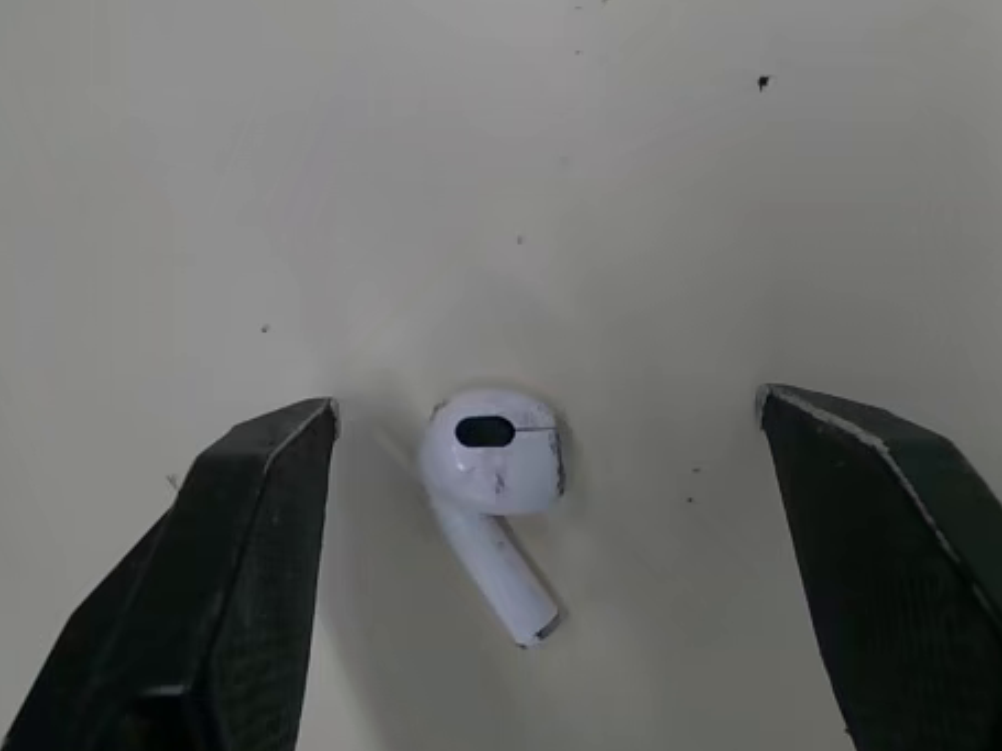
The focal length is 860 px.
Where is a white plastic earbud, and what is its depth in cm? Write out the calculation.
Position in the image: (489, 454)
Endpoints: (491, 390), (491, 606)
Size in pixels = 606 − 390 = 216 px
Physical size ≈ 2.7 cm
Distance = focal length × physical size ÷ size in pixels = 860 × 2.7 ÷ 216 = 10.8 cm
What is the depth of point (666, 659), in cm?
10.7
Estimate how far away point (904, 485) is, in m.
0.071
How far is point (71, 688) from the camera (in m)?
0.061
